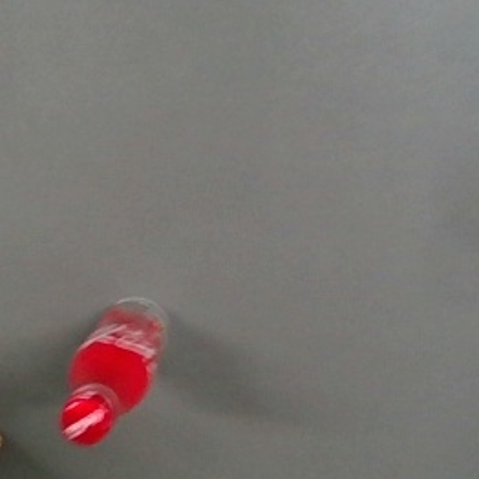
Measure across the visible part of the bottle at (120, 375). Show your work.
Actual size ~ 5.1 cm
Opposite edges: (75, 353), (147, 389)
Size in the image = sqrt((147 - 75)**2 + (389 - 353)**2) = 80 px
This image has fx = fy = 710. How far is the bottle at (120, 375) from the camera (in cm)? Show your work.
Depth = focal length * actual size / size in the image = 710 * 5.1 / 80 = 45.3 cm
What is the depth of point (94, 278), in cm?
55.3
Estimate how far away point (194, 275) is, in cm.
55.1
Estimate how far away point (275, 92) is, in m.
0.52
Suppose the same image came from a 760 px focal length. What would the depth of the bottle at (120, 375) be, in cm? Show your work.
Depth = focal length * actual size / size in the image = 760 * 5.1 / 80 = 48.4 cm
